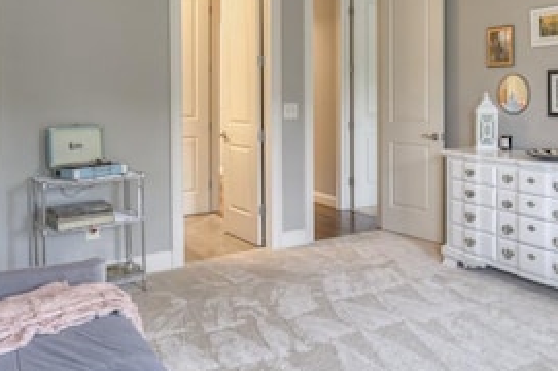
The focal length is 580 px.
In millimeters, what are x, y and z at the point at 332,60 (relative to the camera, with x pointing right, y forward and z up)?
(606, 6235, 1380)

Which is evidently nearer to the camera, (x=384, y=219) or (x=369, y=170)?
(x=384, y=219)

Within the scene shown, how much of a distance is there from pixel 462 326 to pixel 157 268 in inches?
86.7

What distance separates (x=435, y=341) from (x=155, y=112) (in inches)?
97.1

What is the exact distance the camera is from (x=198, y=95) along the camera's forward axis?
6.14m

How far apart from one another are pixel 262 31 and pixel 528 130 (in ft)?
7.21

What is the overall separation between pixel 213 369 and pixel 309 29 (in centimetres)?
281

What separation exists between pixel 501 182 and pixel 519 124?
616mm

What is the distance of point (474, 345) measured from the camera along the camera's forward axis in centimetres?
285

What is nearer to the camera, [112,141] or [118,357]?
[118,357]

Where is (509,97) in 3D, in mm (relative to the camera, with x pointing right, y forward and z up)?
(1707, 4000, 639)

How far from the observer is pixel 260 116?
4.68 metres

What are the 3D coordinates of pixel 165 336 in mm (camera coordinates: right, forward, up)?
(-530, 3217, -733)

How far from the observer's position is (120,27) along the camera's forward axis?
4.05 metres

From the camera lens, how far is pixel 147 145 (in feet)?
14.0

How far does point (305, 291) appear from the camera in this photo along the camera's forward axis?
372 cm

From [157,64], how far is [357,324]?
2263 mm

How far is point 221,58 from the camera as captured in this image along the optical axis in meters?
5.24

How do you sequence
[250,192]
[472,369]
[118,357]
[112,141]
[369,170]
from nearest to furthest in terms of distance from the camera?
[118,357], [472,369], [112,141], [250,192], [369,170]

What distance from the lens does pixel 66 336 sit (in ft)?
6.83

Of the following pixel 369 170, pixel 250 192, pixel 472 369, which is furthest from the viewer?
pixel 369 170

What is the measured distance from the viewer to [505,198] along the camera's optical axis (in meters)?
3.60

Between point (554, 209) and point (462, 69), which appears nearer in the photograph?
point (554, 209)
